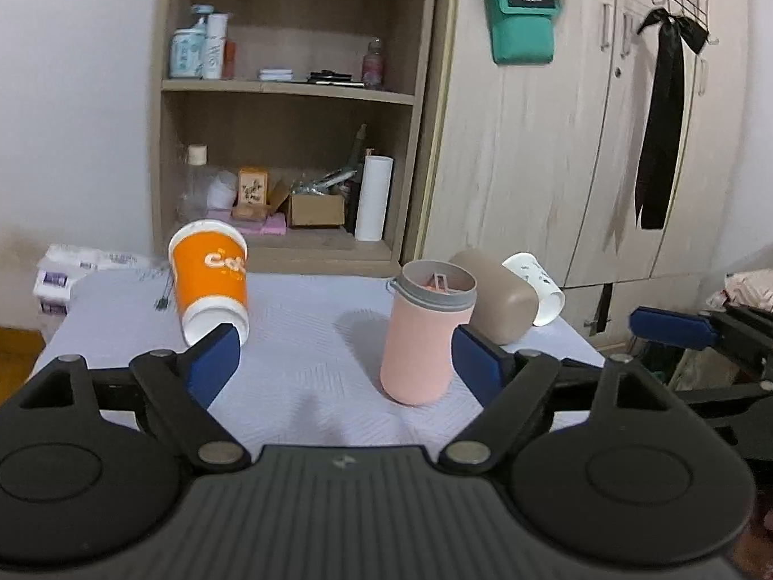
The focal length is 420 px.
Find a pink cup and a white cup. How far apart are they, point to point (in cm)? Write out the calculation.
Pink cup: at (415, 371), depth ~ 31.3 cm
White cup: at (547, 310), depth ~ 46.4 cm
Difference across the image ~ 19.4 cm
Depth difference = 46.4 - 31.3 = 15.1 cm
Straight-line distance = sqrt(difference across the image**2 + depth difference**2) = sqrt(19.4**2 + 15.1**2) = 24.6 cm
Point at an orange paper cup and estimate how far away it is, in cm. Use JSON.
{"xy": [209, 252], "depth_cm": 40.1}
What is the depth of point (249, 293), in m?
0.474
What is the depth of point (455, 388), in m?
0.356
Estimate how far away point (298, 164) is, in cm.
101.9
